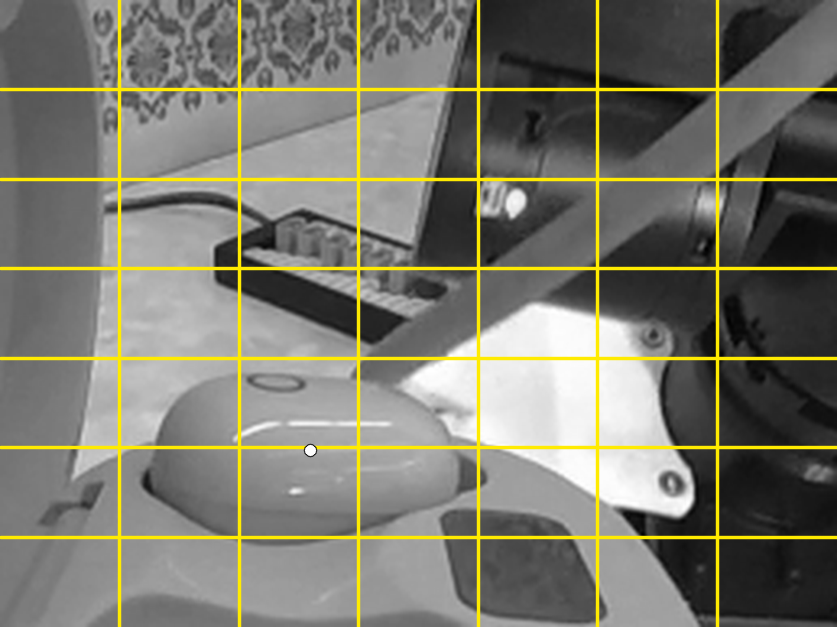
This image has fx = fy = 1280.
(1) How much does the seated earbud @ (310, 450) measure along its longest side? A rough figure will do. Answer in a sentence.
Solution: In the real world, the longest dimension of the seated earbud @ (310, 450) is about 2 centimeters.
